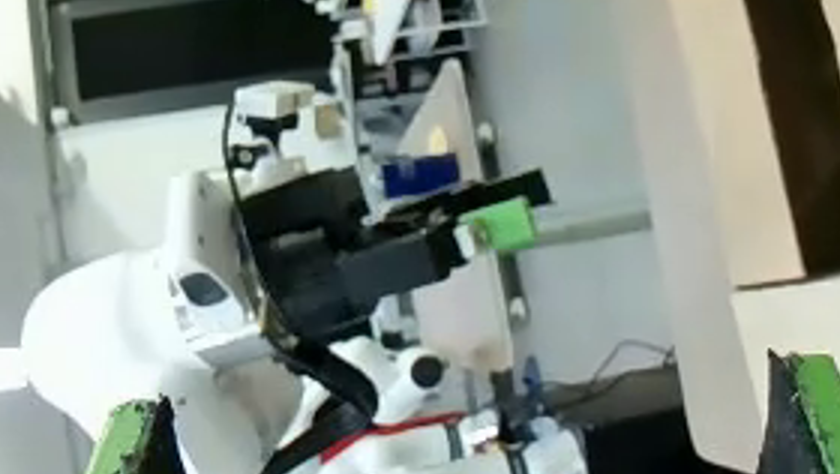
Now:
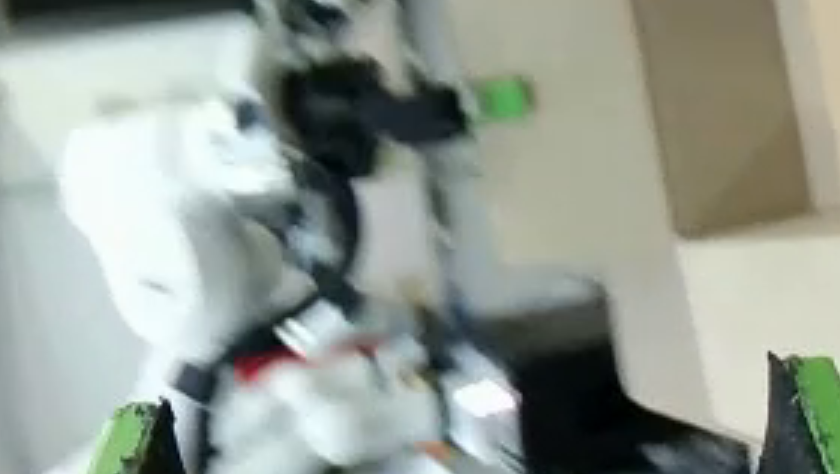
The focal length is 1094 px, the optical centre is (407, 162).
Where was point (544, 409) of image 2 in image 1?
[613, 471]
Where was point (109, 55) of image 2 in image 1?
[183, 125]
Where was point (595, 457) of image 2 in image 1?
out of view
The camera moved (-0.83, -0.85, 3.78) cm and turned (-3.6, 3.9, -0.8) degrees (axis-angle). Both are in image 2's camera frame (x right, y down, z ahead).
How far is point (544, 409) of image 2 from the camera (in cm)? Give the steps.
In image 1: (613, 471)
Lens distortion: too large to triangulate
Depth by eye ≈ 181.1 cm
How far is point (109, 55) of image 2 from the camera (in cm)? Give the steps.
In image 1: (183, 125)
Lens distortion: small
With the camera's turn undone = (183, 125) rotated by (3.6, -3.9, 0.8) degrees = (104, 51)
Disparity in x = 104 - 109 = -5 px, too small to triangulate
Depth by eye ≈ 431.5 cm
